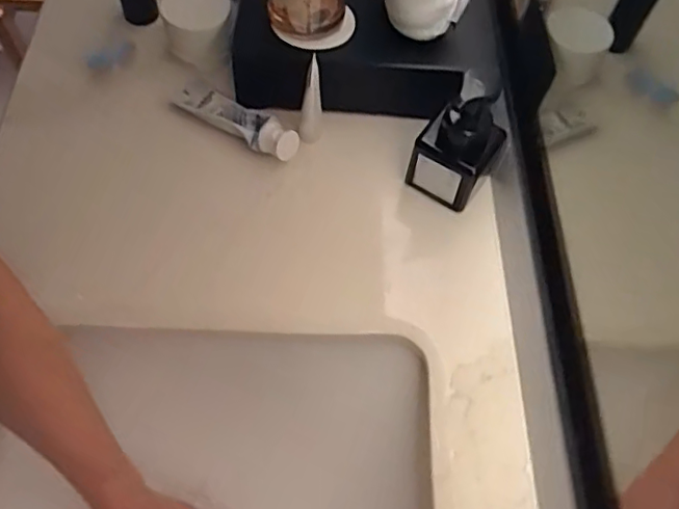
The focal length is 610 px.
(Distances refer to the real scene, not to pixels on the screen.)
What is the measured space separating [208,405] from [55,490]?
0.143 metres

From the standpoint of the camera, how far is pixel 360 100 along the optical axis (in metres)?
0.633

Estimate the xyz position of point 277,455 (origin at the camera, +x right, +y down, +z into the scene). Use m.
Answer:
(-0.058, 0.187, 0.567)

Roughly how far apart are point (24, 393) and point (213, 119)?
1.062ft

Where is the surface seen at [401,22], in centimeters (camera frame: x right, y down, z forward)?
(6.1, -22.7, 59.8)

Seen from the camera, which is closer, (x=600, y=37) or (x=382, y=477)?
(x=382, y=477)

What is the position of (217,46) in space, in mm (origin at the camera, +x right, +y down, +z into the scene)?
(-130, -223, 655)

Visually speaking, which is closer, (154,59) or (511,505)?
(511,505)

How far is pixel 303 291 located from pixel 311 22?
0.266 m

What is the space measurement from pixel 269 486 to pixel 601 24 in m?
0.600

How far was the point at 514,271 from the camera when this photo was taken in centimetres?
59.9

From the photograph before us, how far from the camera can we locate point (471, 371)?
52.0 cm

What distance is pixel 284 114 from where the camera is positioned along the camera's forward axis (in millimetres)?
639

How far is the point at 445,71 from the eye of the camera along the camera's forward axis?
595 mm

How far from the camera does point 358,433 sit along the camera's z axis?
0.557 m

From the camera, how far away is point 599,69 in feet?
2.233

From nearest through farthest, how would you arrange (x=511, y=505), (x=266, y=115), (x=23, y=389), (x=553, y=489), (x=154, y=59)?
(x=23, y=389), (x=511, y=505), (x=553, y=489), (x=266, y=115), (x=154, y=59)

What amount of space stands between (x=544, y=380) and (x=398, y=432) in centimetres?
14.4

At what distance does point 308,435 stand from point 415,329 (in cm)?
14.1

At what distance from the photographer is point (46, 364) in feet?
1.330

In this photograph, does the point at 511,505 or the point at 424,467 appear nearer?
the point at 511,505

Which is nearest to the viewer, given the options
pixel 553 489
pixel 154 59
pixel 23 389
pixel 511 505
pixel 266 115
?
pixel 23 389

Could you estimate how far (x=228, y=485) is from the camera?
0.564m
